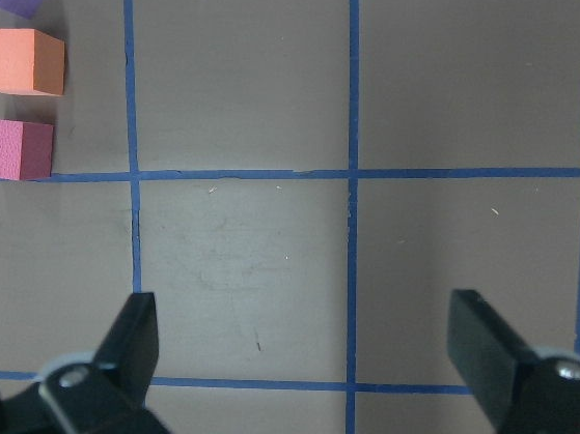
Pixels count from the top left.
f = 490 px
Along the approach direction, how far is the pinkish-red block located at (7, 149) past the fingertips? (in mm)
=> Roughly 330 mm.
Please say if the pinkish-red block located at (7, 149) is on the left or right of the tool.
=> From what I can see, left.
